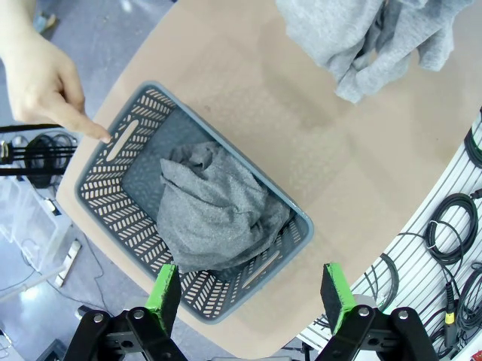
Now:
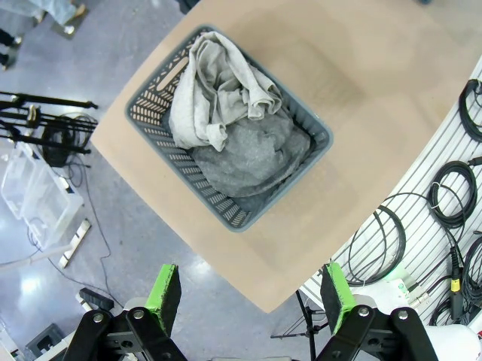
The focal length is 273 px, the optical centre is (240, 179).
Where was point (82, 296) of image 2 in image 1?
[81, 314]
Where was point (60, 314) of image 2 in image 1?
[62, 330]
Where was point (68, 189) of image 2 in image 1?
[55, 211]
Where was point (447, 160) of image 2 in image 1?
[447, 194]
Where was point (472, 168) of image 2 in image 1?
[474, 200]
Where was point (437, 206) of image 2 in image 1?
[433, 245]
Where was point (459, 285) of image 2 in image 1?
[453, 318]
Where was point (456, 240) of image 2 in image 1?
[453, 274]
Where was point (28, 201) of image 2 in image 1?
[17, 223]
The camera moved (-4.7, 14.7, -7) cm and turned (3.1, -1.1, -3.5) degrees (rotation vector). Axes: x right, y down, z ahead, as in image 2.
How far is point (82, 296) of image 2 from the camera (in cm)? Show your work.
Same point in image 1: (81, 314)
Lens distortion: too large to triangulate
Estimated depth ≈ 158.6 cm
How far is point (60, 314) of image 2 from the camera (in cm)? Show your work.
Same point in image 1: (62, 330)
Lens distortion: too large to triangulate
Estimated depth ≈ 173.5 cm
